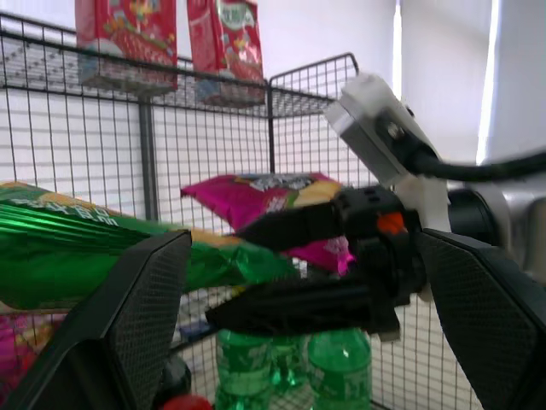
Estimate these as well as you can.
Question: ok so the surface at [330, 369] and the surface at [134, 256], which one is further away from the camera in this shot
Answer: The surface at [330, 369].

Question: distance camera the surface at [405, 272]
Answer: 13.5 centimetres.

Question: Which one is more distant from the lens: the surface at [468, 211] or the surface at [121, 263]?
Answer: The surface at [468, 211].

Question: Could you work out the distance between the surface at [499, 293] and the surface at [468, 211]?
Answer: 10.3 centimetres.

Question: Tell me if the surface at [499, 293] is nearer to the camera than 3.4 centimetres. Write 1 for yes and 0 for no.
Answer: 0

